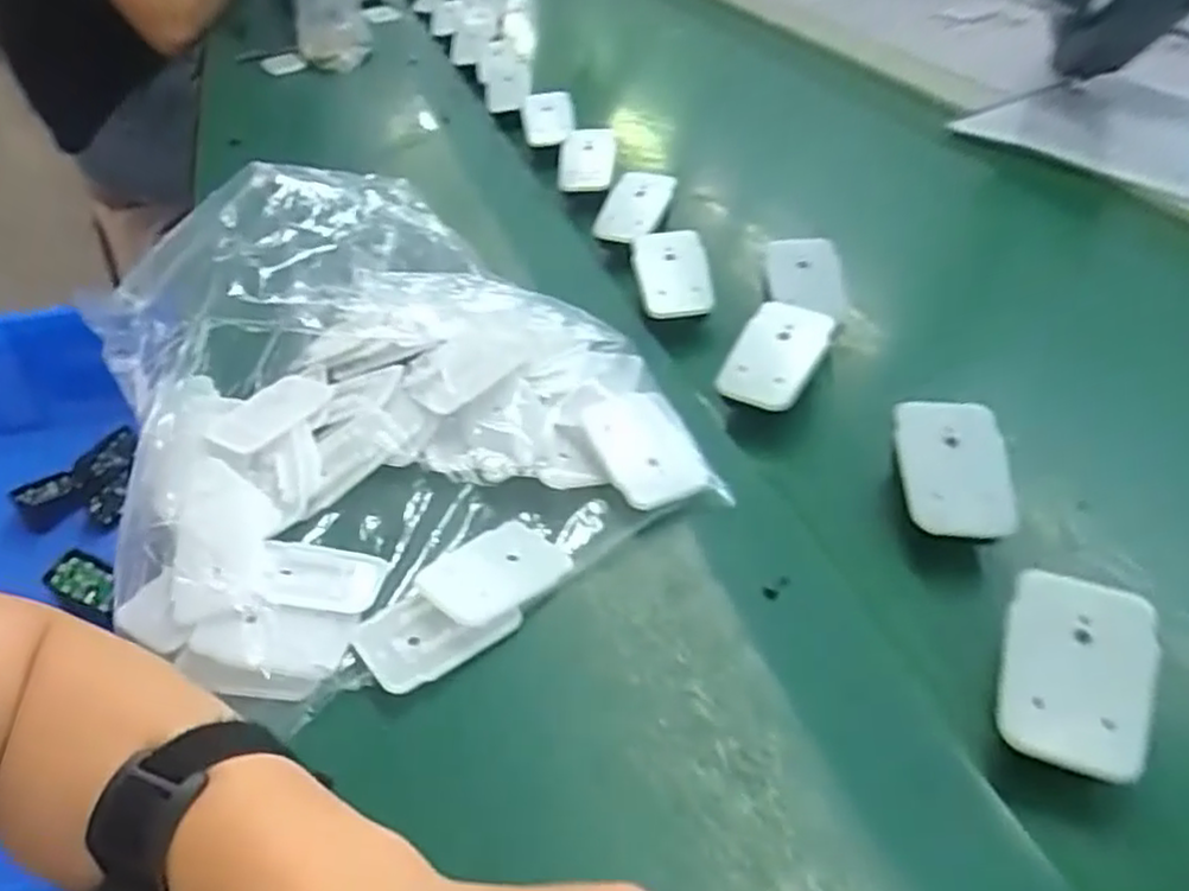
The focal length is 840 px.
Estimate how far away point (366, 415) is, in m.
0.41
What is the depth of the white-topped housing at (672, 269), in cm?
54.3
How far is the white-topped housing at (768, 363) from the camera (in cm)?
46.1
